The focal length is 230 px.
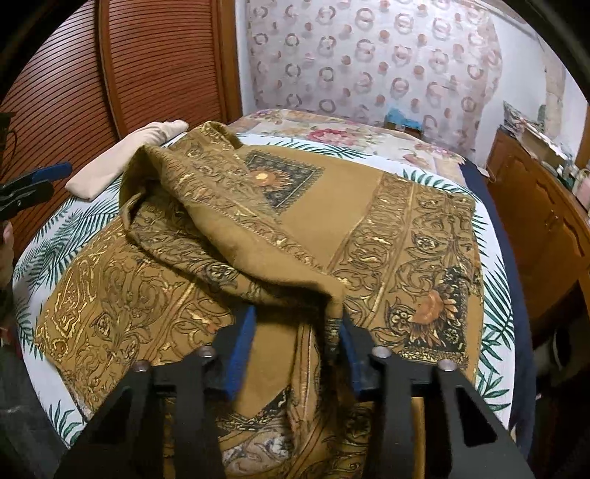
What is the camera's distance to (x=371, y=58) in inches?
48.78

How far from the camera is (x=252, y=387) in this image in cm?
9.6

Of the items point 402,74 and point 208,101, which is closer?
point 208,101

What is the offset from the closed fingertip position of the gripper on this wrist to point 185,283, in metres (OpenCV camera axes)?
(-0.069, -0.017, 0.004)

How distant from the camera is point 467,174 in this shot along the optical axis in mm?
930

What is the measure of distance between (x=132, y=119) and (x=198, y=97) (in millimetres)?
411

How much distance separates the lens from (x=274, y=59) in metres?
1.491

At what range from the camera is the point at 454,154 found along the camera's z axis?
106.7cm

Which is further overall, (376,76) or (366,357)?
(376,76)

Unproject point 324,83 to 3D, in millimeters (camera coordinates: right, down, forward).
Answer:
(240, -1372, 1537)

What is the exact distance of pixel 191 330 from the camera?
0.115m

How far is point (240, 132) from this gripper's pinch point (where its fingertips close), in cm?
120.1

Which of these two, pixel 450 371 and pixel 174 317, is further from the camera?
pixel 174 317

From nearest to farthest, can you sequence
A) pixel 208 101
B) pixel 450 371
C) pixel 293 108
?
pixel 450 371 → pixel 208 101 → pixel 293 108

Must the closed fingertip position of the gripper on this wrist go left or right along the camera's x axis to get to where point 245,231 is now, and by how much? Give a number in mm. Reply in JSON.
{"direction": "left", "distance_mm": 29}

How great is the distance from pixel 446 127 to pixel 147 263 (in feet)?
6.638

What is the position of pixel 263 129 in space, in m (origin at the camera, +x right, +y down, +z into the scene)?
(-0.169, -0.659, 1.127)

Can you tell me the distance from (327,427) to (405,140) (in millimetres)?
1396

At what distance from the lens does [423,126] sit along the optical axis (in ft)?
4.744

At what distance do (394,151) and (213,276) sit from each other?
114.9cm

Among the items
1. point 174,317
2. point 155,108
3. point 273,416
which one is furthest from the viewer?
point 155,108

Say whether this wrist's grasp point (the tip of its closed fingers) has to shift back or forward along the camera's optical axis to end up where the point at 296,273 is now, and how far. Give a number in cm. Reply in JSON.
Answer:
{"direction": "back", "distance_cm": 2.2}

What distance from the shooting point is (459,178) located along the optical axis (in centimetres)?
88.2

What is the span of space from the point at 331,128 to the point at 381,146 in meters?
0.321

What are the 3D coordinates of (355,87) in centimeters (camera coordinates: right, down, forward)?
(48.1, -130.2, 147.0)

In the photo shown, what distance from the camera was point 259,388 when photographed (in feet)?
0.318

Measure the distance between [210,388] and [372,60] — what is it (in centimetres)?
200.7
